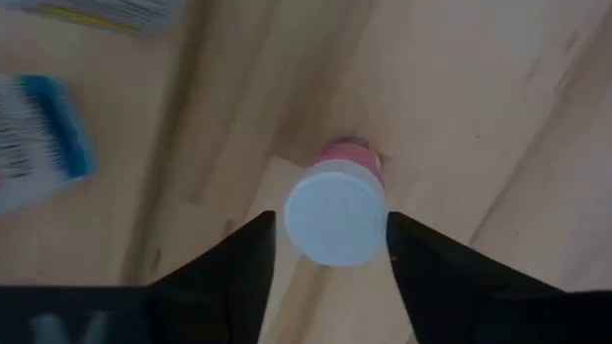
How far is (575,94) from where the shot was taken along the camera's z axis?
17.2 centimetres

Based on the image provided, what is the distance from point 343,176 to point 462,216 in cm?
12.9

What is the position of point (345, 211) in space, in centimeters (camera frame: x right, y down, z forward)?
(1.3, 1.3, 10.4)

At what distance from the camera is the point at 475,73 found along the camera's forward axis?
0.564ft

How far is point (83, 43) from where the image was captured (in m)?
0.136

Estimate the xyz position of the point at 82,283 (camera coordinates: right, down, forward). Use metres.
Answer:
(-0.122, 0.061, 0.173)

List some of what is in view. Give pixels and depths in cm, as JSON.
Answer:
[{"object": "pink bottle", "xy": [337, 212], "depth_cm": 10.4}]

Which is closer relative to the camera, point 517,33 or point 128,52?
point 128,52

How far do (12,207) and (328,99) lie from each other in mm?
145

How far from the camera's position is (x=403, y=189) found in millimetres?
192

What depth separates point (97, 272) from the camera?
17.0 centimetres

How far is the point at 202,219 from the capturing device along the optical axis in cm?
20.5

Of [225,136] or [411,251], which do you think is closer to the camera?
[411,251]

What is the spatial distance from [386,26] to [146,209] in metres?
0.180

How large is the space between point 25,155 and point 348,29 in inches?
6.01

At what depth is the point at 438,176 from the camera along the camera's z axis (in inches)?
7.45

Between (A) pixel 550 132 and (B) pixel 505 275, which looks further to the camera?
(A) pixel 550 132

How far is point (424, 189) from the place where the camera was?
19.2 cm
